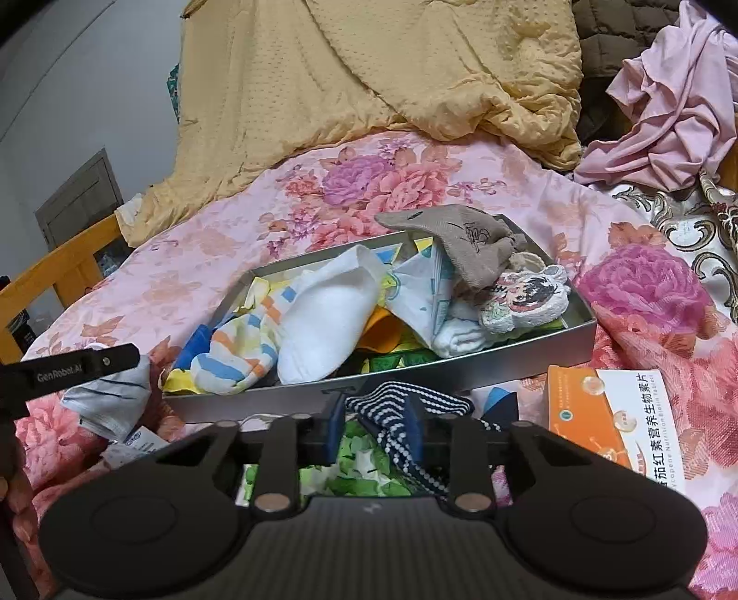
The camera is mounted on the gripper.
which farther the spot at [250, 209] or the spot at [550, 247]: spot at [250, 209]
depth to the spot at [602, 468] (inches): 2.3
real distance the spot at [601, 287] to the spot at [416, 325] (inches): 7.0
